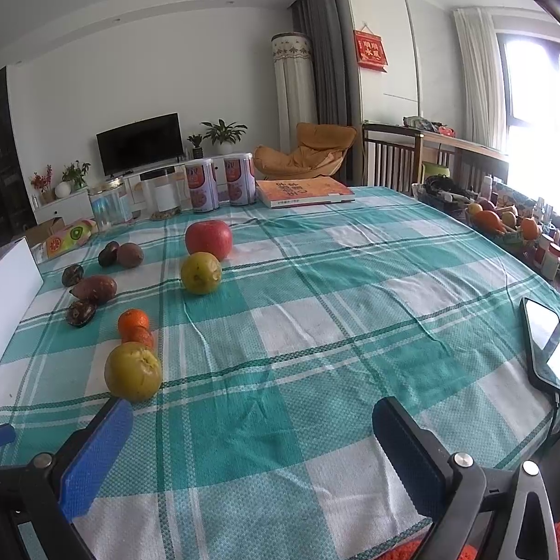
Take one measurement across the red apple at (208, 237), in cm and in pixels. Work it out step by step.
Real size ≈ 6.9 cm
Endpoints: (185, 232), (232, 243)
Size in pixels = sqrt((232 - 185)^2 + (243 - 232)^2) = 48 px
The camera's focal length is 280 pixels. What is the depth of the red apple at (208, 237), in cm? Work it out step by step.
Depth = focal length * real size / size in pixels = 280 * 6.9 / 48 = 40.2 cm
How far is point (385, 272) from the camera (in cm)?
34.4
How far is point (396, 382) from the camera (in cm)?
21.0
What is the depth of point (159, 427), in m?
0.199
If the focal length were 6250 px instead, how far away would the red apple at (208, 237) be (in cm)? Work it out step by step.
Depth = focal length * real size / size in pixels = 6250 * 6.9 / 48 = 898.4 cm
